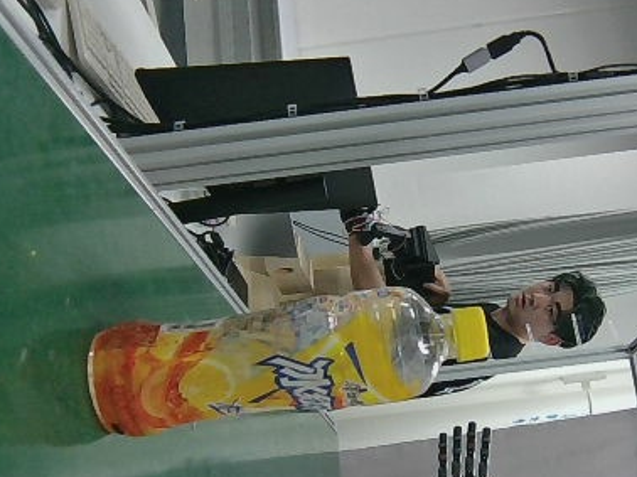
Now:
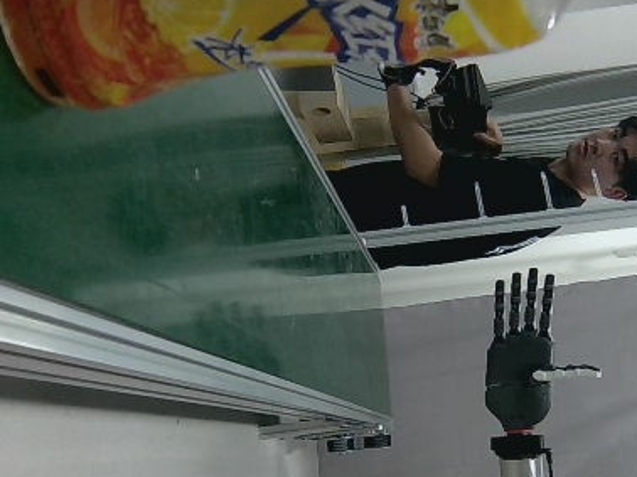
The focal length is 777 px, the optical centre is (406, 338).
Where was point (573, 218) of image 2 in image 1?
[510, 367]
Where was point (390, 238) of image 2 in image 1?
hidden
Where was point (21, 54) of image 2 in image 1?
[104, 418]
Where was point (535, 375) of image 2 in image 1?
out of view
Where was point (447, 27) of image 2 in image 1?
[361, 397]
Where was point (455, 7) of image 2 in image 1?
[365, 389]
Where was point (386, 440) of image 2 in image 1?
out of view
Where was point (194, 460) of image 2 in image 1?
out of view
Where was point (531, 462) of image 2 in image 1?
out of view
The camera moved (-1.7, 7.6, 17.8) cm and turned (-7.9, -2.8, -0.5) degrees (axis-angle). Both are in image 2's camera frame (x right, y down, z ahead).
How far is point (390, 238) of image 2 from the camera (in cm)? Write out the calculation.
Match in image 1: hidden, so can't triangulate
Depth by eye ≈ 175.5 cm
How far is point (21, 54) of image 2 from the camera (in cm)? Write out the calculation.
Match in image 1: (104, 418)
Lens distortion: small
With the camera's turn undone = (104, 418) rotated by (7.9, 2.8, 0.5) degrees = (148, 308)
Parallax in y = 308 − 54 = 254 px
Pixels from centre = 308 − 338 = -30 px
Depth = (focal length × move down − pixels from centre × move ahead) ÷ parallax = (777 × 7.6 − (-30) × 17.8) ÷ 254 = (5905.2 − (-534)) ÷ 254 = 6439.2 ÷ 254 = 25.4 cm
